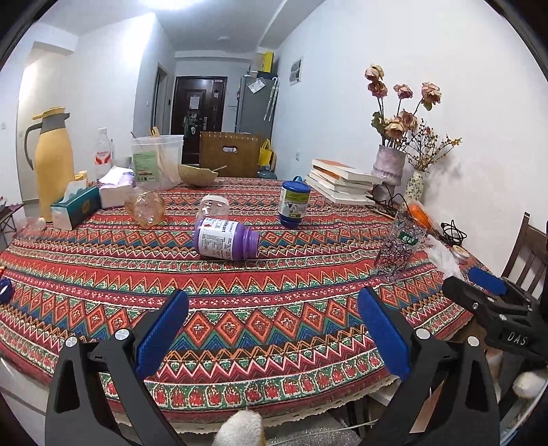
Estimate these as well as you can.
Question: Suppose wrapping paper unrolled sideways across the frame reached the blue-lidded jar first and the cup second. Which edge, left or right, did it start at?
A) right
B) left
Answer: B

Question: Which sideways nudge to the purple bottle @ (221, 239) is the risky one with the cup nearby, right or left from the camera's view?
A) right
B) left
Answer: A

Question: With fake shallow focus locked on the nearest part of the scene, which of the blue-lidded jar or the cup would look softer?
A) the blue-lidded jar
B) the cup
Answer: A

